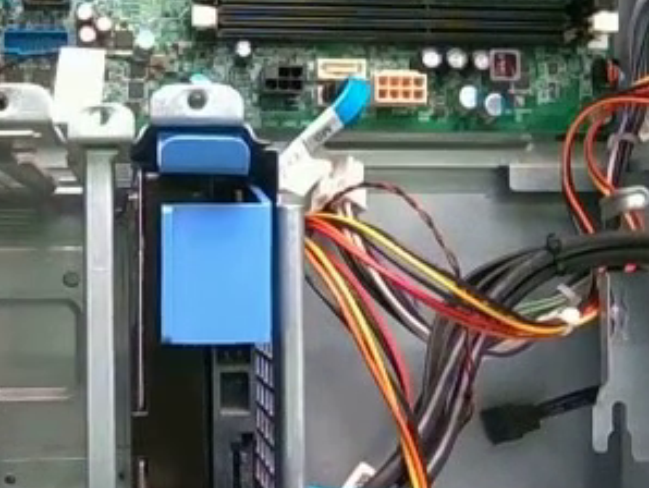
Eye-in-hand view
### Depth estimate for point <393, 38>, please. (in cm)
Depth: 30.8 cm.

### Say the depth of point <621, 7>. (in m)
It's about 0.341 m away.

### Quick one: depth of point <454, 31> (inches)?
Point <454, 31> sits about 12.4 in away.

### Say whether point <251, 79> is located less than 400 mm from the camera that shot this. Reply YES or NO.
YES

